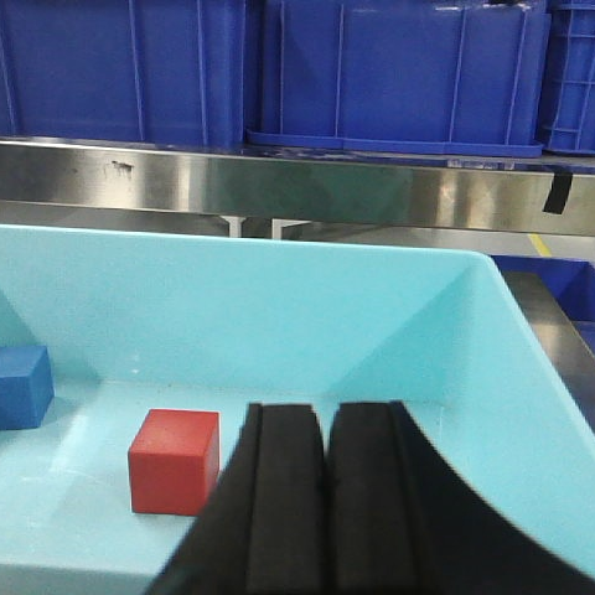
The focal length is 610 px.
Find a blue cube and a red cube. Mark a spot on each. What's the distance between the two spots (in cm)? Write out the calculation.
Blue cube: pixel (8, 386), depth: about 32.7 cm
Red cube: pixel (175, 461), depth: about 27.3 cm
Gap across the image: about 10.5 cm
Depth gap = 32.7 - 27.3 = 5.4 cm
Distance = sqrt(gap across the image^2 + depth gap^2) = sqrt(10.5^2 + 5.4^2) = 11.8 cm
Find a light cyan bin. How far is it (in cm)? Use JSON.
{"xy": [298, 265], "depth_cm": 35.8}
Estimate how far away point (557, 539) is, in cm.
20.9
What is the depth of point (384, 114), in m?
0.736
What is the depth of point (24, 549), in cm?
26.8
